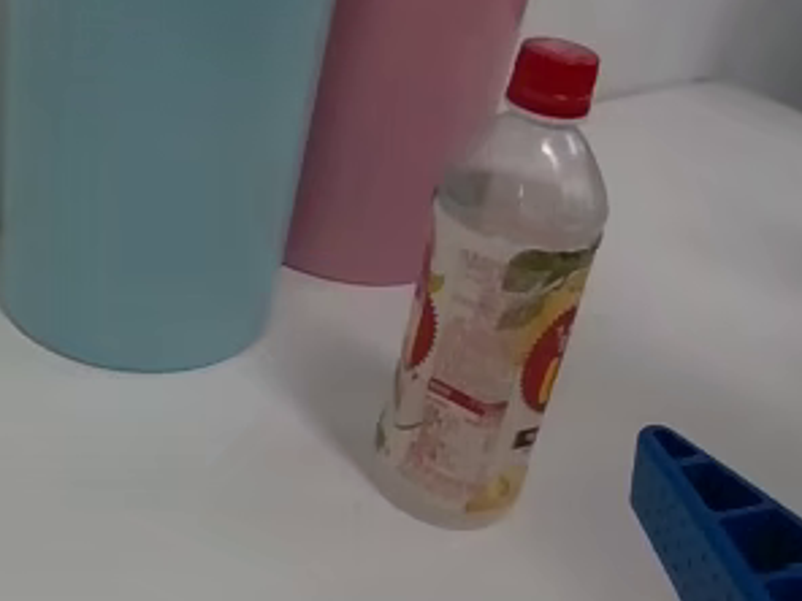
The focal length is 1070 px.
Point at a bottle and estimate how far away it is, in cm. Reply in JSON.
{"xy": [508, 255], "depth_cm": 37.8}
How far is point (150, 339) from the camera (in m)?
0.487
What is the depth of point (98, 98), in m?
0.441
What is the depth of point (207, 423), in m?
0.467
